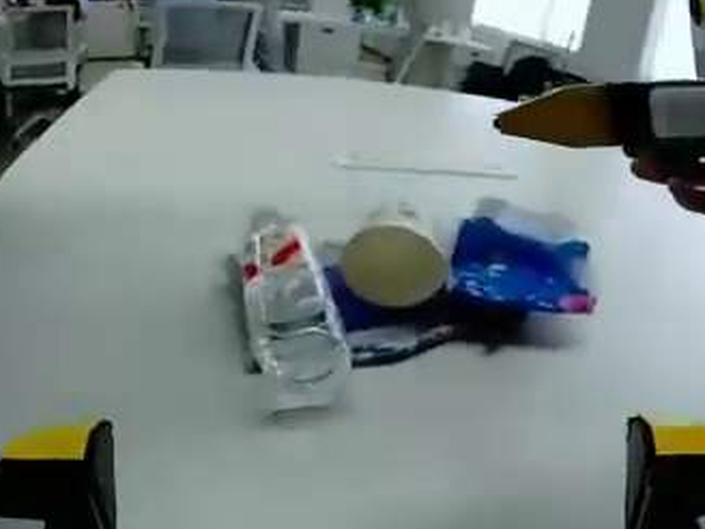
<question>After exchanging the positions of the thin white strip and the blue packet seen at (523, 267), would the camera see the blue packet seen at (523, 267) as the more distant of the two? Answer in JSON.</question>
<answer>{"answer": "yes"}</answer>
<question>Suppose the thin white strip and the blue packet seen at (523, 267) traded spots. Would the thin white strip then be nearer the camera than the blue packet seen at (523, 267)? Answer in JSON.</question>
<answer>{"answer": "yes"}</answer>
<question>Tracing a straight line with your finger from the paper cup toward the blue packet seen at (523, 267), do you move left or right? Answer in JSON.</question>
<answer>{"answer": "right"}</answer>
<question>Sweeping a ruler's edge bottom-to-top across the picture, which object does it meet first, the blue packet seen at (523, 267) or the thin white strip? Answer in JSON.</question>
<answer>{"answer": "the blue packet"}</answer>
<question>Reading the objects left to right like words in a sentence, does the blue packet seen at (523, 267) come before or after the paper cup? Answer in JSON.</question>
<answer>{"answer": "after"}</answer>
